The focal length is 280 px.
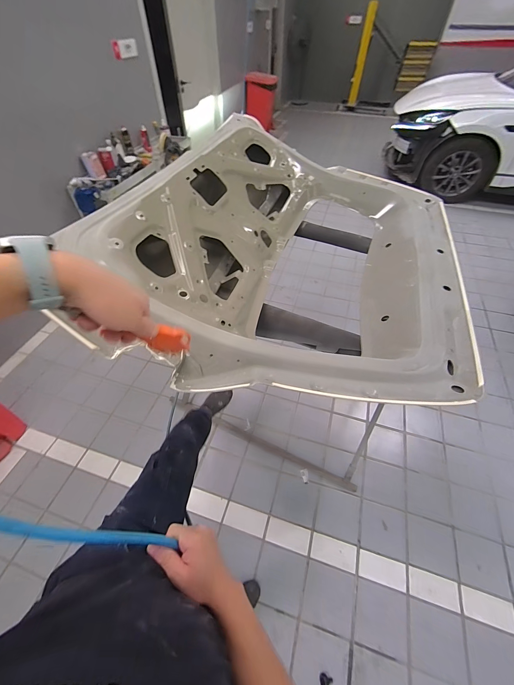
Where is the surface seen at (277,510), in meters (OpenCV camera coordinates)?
(0.102, 0.833, 1.393)

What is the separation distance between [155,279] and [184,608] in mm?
585

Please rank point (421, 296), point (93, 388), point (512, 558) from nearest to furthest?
1. point (421, 296)
2. point (512, 558)
3. point (93, 388)

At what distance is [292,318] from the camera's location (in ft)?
2.990

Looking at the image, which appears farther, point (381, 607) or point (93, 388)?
point (93, 388)

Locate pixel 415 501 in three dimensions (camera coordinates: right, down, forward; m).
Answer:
(0.831, 0.833, 1.470)

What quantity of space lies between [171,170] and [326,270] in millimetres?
1844

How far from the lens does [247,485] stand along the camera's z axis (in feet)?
4.777

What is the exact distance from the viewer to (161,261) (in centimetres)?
103.4

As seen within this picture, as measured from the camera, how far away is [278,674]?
36.0 centimetres

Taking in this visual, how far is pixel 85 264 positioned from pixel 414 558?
1739 mm

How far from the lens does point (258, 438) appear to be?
1.610 metres

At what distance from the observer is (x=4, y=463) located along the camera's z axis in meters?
1.480

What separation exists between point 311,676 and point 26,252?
63.63 inches

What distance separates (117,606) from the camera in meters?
0.312

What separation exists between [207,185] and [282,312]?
64.5cm

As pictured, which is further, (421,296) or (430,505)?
(430,505)

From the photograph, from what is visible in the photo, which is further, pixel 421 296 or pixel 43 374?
pixel 43 374

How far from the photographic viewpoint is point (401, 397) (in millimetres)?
583

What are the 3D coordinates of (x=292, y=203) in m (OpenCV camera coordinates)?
(0.160, -0.619, 1.252)

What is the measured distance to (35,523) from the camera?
132.1cm

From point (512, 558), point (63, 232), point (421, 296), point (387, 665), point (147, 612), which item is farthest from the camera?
point (512, 558)

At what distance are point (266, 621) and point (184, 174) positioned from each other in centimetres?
171.2
